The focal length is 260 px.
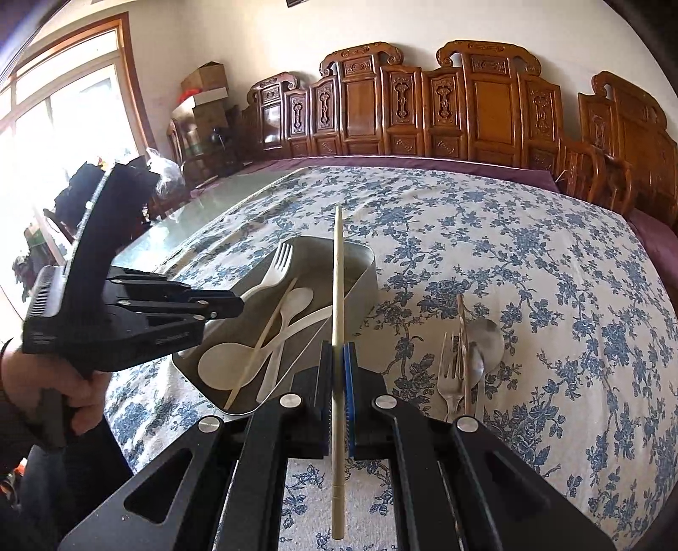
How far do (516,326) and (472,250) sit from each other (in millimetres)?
134

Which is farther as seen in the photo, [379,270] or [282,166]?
[282,166]

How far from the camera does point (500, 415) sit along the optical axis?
6.20 inches

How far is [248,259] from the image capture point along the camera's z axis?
0.402 metres

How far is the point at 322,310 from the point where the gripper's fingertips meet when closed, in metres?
0.124

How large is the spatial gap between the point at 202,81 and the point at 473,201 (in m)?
2.171

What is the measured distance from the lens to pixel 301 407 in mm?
76

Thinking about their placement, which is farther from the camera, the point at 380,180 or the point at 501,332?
the point at 380,180

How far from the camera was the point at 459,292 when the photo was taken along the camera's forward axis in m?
0.268

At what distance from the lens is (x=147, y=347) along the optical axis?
0.348 feet

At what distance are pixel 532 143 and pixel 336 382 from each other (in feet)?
4.235

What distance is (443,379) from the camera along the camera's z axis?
196mm

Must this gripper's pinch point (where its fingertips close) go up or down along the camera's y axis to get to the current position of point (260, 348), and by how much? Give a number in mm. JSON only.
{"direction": "down", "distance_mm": 24}

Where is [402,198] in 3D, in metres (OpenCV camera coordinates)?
(0.126, -0.169, 0.475)

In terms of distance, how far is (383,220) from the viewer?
422 mm

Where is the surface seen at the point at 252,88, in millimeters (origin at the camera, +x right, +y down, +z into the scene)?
(-634, -1476, 1458)

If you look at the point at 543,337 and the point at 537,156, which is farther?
the point at 537,156

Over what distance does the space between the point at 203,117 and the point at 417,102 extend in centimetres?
152.6

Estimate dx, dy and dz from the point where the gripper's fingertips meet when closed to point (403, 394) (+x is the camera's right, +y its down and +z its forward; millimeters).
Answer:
(52, 51, 65)

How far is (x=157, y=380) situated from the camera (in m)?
0.238

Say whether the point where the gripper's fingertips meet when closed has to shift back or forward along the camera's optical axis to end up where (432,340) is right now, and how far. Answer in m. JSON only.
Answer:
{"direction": "forward", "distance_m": 0.100}

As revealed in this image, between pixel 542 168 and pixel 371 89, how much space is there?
94.2cm

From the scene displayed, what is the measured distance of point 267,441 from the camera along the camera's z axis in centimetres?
6.1

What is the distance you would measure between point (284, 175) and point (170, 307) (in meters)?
0.729

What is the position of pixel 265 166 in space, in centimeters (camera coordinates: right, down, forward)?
(-46.8, -77.1, 151.1)

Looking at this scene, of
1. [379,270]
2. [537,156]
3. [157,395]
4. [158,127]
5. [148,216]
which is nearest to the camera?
[157,395]

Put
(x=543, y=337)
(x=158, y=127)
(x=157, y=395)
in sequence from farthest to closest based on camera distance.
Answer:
1. (x=158, y=127)
2. (x=157, y=395)
3. (x=543, y=337)
